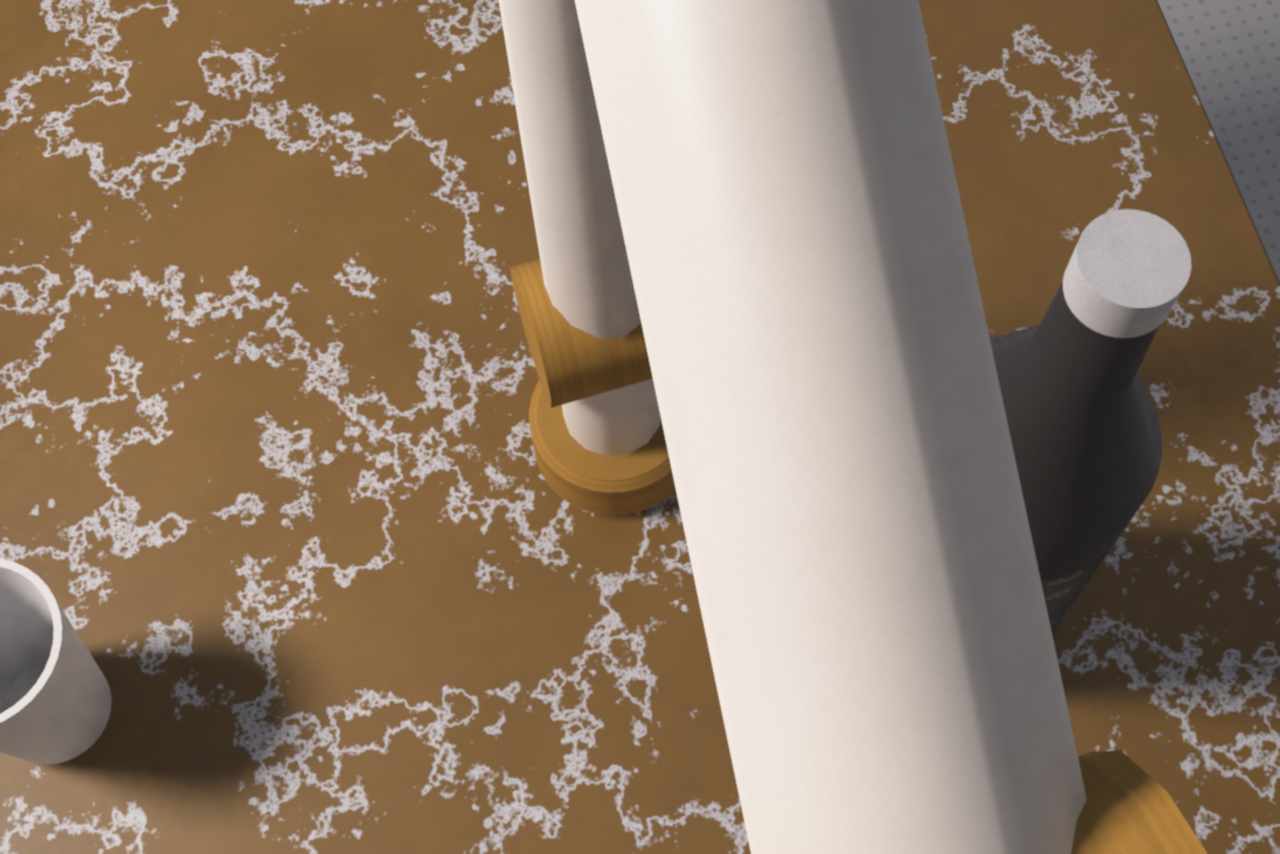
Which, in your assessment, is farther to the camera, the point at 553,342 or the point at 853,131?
the point at 553,342

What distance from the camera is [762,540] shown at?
0.644ft

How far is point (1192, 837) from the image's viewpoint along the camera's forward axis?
0.197 metres

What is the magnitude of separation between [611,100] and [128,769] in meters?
0.562

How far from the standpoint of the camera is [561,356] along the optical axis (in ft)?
2.019

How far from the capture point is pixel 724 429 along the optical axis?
0.198 m

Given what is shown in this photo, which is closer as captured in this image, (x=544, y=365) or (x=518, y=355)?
(x=544, y=365)

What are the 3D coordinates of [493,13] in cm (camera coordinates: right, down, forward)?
(-7.4, -20.9, 85.1)

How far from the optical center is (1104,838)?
0.651 ft

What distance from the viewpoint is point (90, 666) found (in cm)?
67.0

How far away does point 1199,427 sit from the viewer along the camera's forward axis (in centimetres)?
75.2

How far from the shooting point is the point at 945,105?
0.824 m

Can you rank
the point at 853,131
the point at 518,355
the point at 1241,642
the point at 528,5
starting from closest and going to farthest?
1. the point at 853,131
2. the point at 528,5
3. the point at 1241,642
4. the point at 518,355

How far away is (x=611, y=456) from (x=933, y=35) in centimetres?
29.2

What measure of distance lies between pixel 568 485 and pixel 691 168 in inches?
20.65

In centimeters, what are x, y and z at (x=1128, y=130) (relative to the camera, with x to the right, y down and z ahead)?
(23.7, -14.4, 81.6)

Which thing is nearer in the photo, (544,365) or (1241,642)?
(544,365)

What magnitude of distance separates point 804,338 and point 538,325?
424 millimetres

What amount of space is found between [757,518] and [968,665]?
2.9 cm

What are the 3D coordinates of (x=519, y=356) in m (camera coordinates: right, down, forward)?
(-0.055, -0.032, 0.771)

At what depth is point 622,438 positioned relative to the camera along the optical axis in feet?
2.287

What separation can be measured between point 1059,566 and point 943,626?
14.87 inches

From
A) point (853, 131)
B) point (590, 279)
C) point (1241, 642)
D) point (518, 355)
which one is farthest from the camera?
point (518, 355)
